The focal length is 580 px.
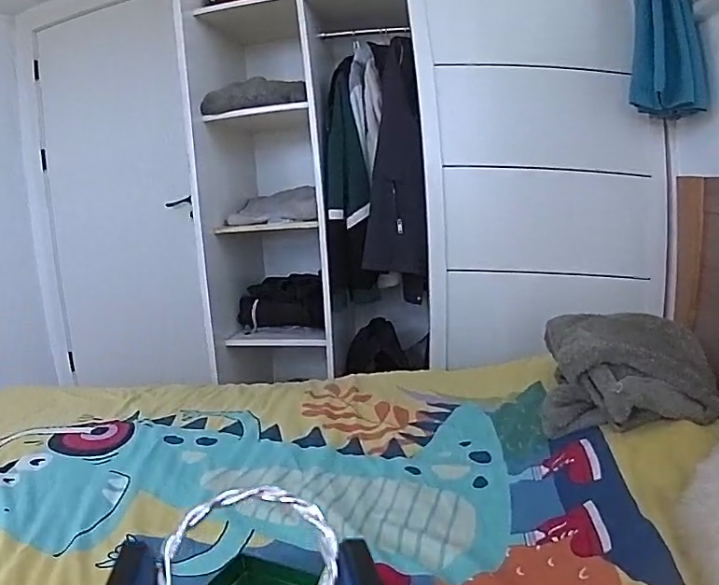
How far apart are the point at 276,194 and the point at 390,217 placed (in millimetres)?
583

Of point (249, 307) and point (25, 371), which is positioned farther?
point (25, 371)

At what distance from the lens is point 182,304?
96.09 inches

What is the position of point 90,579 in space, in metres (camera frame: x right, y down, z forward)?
(-0.337, 0.362, 0.604)

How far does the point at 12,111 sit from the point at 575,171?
2465 mm

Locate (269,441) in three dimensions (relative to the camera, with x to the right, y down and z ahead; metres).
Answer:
(-0.164, 0.276, 1.026)

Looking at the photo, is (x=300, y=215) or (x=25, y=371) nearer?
(x=300, y=215)

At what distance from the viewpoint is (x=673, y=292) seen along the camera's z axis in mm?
1517

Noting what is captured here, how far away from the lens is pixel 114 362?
256.0 centimetres

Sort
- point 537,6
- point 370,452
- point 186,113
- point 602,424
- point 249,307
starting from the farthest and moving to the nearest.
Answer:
point 249,307
point 186,113
point 537,6
point 370,452
point 602,424

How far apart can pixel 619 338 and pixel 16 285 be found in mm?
2529

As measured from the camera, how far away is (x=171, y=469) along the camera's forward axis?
36.19 inches

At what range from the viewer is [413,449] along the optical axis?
3.241 feet

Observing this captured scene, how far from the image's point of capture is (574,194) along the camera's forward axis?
1.575 metres

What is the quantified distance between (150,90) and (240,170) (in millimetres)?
658

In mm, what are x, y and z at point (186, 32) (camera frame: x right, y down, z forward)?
(-506, -866, 1667)

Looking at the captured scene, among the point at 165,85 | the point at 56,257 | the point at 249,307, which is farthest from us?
the point at 56,257

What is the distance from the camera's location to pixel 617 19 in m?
1.452

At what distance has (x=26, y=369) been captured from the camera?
240.7 cm

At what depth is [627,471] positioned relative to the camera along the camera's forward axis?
72.2 cm

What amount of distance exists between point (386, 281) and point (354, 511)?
1186 mm

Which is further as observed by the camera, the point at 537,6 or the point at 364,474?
the point at 537,6

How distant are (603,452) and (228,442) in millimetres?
668
